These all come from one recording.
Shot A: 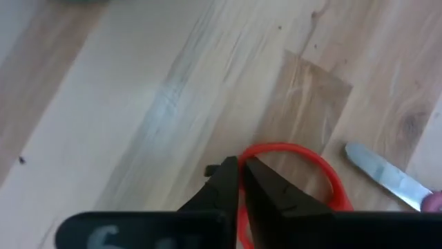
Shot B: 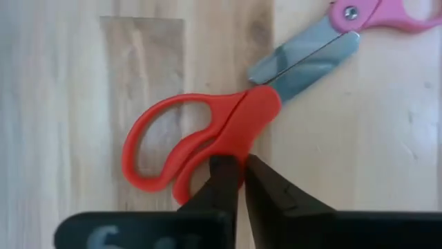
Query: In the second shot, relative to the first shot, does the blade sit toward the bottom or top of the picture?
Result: Top.
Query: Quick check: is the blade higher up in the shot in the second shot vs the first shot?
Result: Yes.
